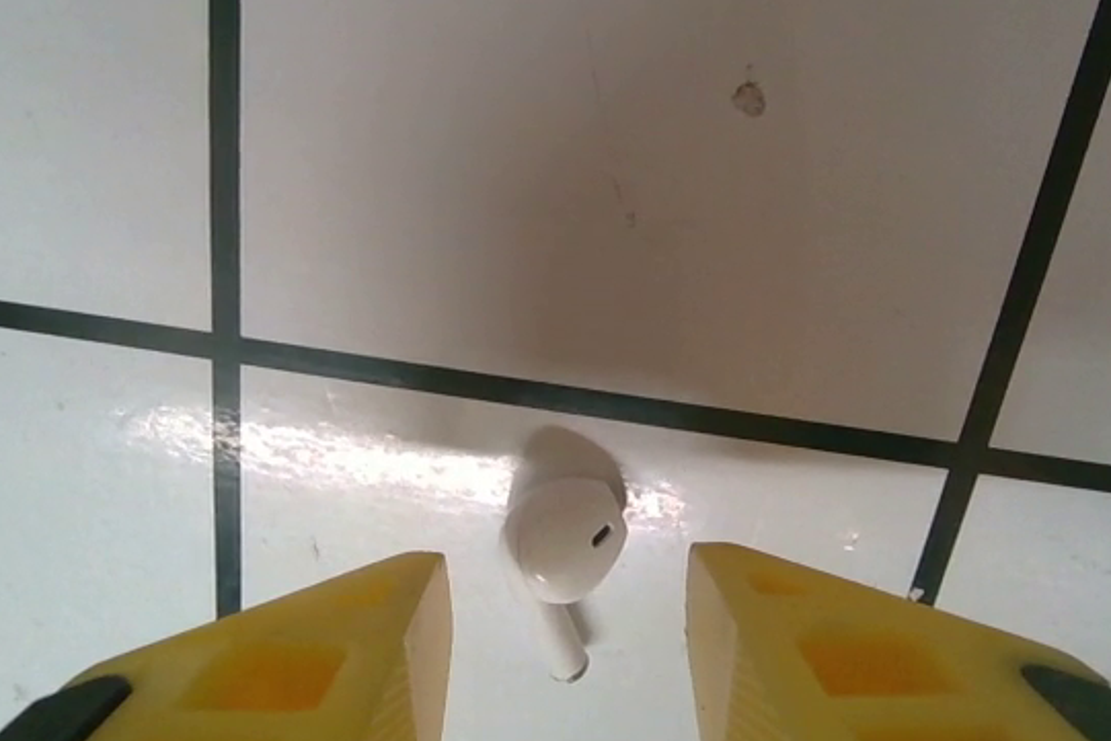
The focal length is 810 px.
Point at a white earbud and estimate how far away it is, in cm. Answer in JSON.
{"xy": [563, 534], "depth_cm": 10.9}
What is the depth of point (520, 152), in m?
0.098
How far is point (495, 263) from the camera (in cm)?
10.2
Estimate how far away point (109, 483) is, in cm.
11.8
